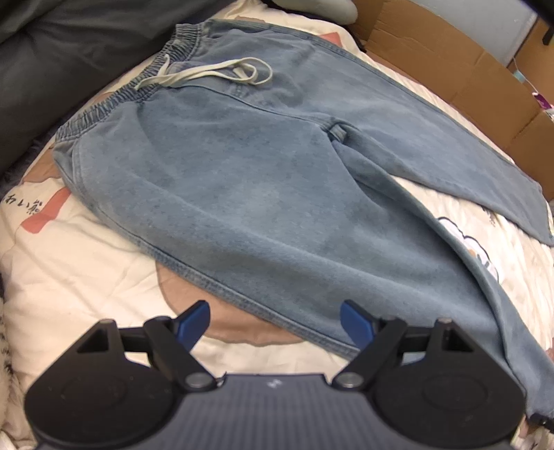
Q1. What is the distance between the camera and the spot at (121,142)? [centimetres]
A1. The depth is 23.6 cm.

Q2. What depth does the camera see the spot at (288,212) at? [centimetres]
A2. The spot at (288,212) sits about 25.9 cm away.

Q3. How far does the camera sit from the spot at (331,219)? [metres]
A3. I'd estimate 0.256 m.

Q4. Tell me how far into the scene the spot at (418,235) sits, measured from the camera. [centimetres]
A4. The depth is 27.5 cm.

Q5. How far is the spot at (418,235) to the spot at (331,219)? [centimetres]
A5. 11.9 cm

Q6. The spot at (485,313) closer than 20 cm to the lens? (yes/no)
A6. no

